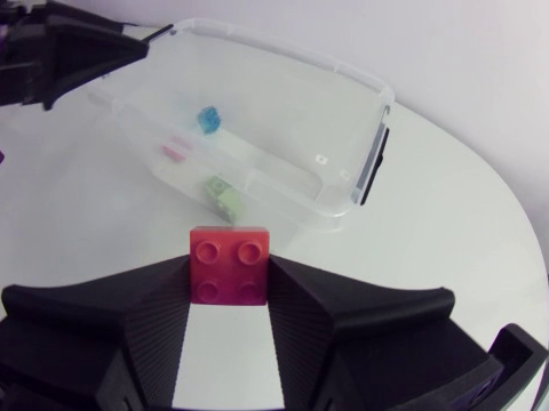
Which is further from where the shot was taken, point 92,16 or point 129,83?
point 129,83

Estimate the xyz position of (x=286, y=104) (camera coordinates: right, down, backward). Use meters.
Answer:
(0.018, -0.129, -0.316)

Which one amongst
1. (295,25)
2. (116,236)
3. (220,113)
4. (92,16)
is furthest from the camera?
(295,25)

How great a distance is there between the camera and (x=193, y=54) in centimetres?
30.5

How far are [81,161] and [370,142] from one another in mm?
430

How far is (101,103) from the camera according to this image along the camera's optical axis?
191 mm

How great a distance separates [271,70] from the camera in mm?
288

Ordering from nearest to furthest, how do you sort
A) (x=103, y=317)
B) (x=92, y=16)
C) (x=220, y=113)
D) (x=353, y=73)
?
(x=103, y=317)
(x=92, y=16)
(x=353, y=73)
(x=220, y=113)

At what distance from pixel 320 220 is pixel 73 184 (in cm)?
38.7

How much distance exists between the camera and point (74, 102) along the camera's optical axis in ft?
1.35

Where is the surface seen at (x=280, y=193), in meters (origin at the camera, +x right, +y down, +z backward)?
(0.004, -0.007, -0.162)

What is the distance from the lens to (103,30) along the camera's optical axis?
10.4cm

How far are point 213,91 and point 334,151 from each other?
196 mm

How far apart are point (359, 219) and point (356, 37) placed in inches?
15.13

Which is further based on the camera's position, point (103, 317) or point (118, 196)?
point (118, 196)

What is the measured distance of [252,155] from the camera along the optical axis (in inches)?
15.43

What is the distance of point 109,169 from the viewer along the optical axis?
348 millimetres

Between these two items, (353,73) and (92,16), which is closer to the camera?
(92,16)

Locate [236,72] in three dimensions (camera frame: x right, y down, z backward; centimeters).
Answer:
(-4.6, -17.7, -31.0)

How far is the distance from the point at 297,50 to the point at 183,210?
250 mm

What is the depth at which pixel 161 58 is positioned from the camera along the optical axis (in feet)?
0.88

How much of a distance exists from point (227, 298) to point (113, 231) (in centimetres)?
28.7

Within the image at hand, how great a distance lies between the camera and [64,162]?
341 millimetres
